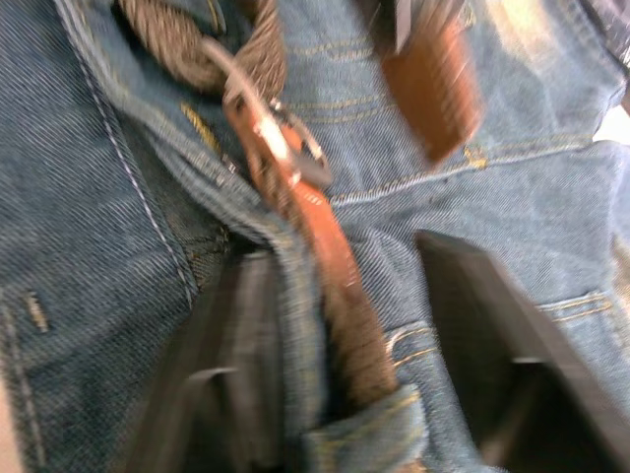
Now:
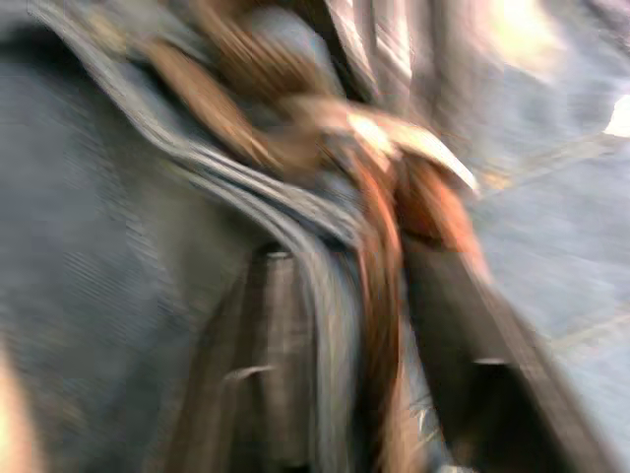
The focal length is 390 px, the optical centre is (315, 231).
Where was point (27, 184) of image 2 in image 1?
out of view
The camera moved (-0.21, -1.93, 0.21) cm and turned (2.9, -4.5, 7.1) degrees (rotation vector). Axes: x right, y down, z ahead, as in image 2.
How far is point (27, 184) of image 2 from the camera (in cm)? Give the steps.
Same point in image 1: out of view, so can't triangulate
Depth by eye ≈ 10.7 cm
